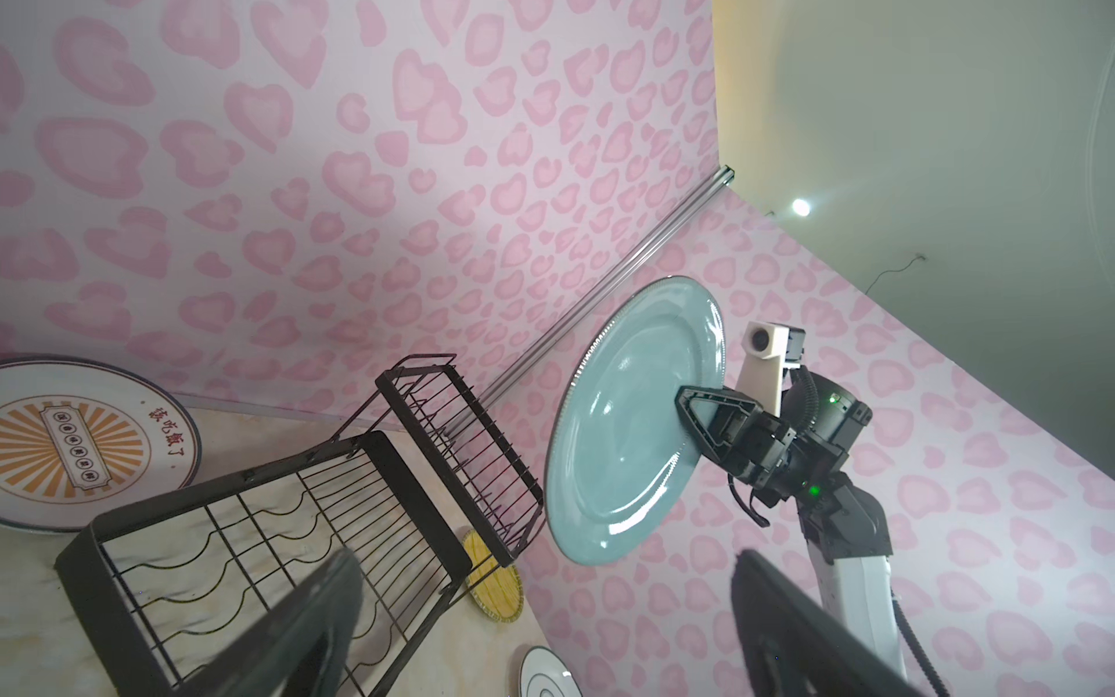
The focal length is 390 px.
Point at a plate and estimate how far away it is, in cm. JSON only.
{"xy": [621, 458], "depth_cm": 31.1}
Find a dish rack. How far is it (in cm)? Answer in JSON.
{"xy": [180, 567], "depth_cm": 39.5}
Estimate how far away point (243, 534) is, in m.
0.459
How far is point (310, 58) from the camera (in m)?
0.395
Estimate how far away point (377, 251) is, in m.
0.586
